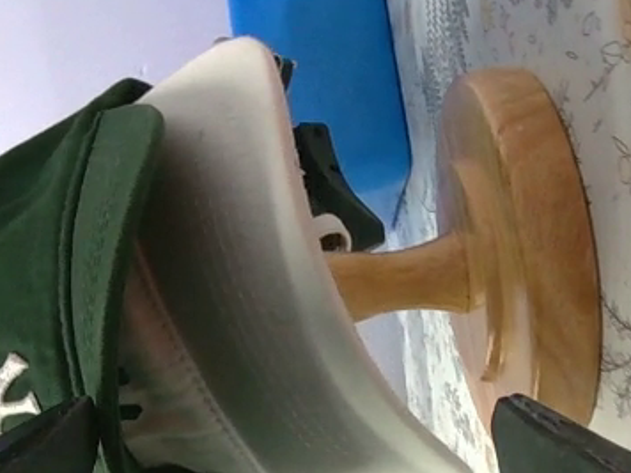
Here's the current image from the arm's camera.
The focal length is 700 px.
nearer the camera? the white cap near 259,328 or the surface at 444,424 white cap near 259,328
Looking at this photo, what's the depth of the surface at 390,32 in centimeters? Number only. 60.4
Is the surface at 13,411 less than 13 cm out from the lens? No
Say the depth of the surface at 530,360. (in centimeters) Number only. 22.2
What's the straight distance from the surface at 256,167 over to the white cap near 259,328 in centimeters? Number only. 3.9
